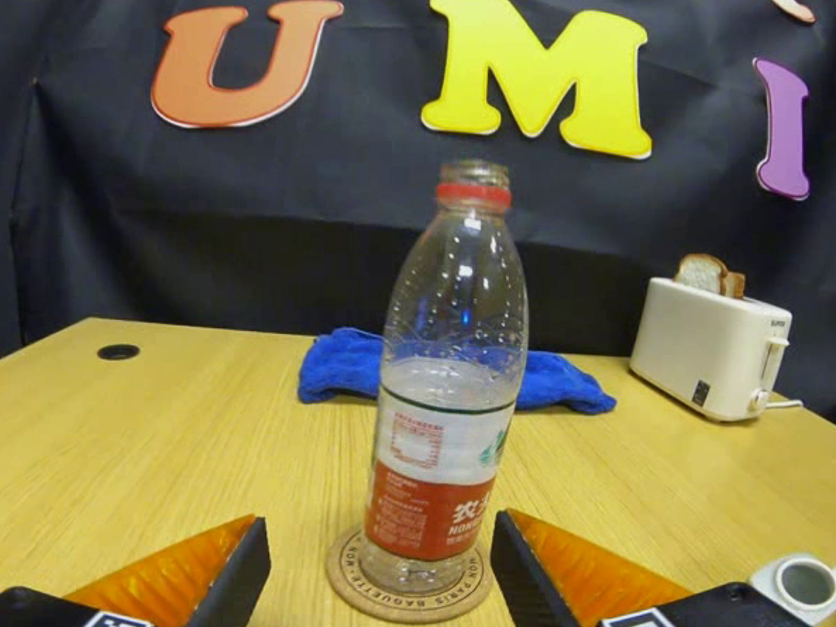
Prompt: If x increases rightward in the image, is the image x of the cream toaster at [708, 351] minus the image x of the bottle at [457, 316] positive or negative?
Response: positive

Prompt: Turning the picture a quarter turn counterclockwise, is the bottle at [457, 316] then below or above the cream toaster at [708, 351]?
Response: below

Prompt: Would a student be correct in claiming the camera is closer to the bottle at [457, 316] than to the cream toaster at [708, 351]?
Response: yes

